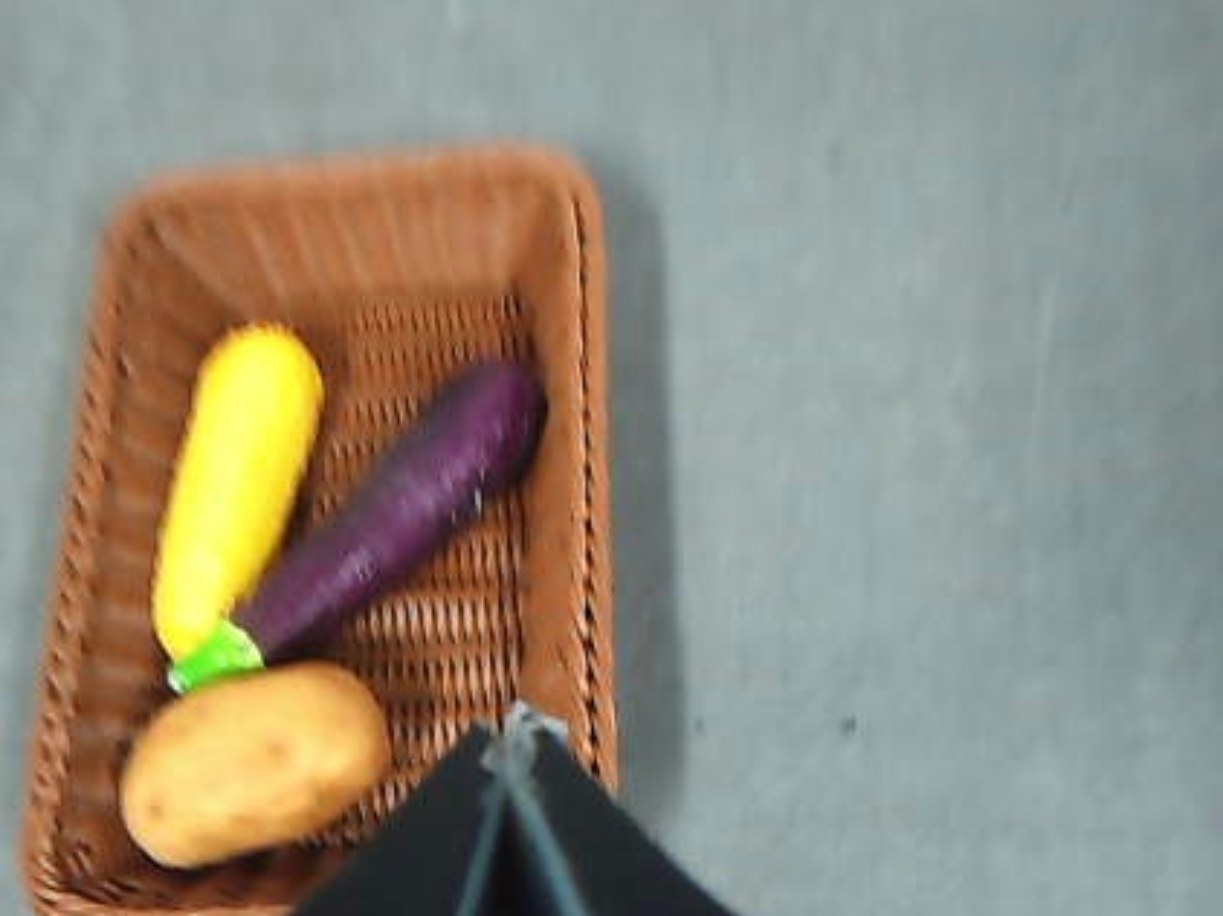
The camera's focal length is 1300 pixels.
The potato — how long is it, in centimeters? Digits only. Answer: 8.4
Does the yellow corn surpass 6 cm in width? True or false? Answer: False.
the potato broader than 8 cm
True or false? Answer: False.
